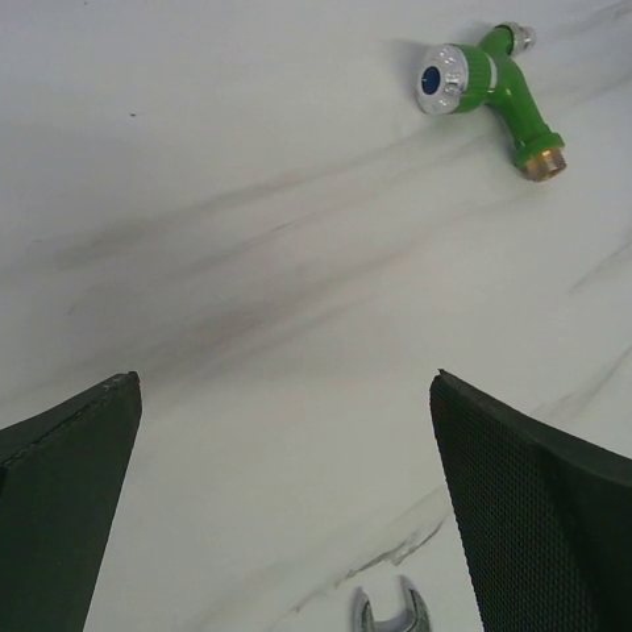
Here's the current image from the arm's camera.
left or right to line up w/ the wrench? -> Right, I think.
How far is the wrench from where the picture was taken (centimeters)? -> The wrench sits about 22.4 centimeters away.
